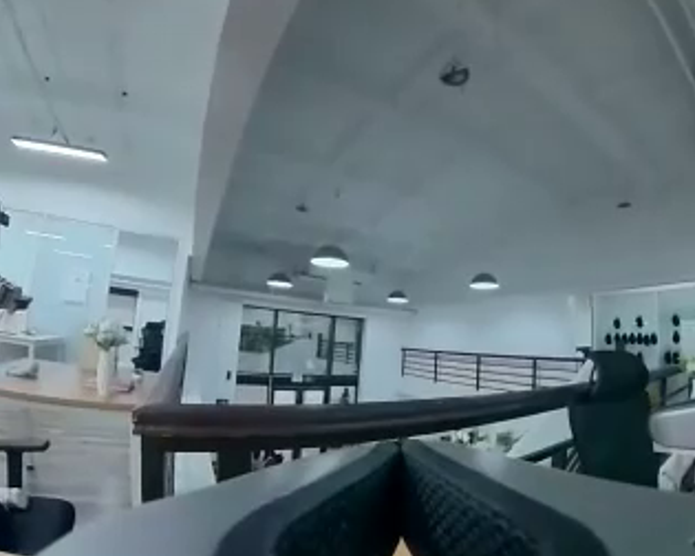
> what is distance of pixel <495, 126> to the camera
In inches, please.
129.8in
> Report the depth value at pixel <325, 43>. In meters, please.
2.543m
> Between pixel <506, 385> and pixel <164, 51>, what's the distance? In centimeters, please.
747.4cm
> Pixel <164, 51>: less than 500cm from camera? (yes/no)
yes
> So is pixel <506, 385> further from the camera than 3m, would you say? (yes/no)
yes
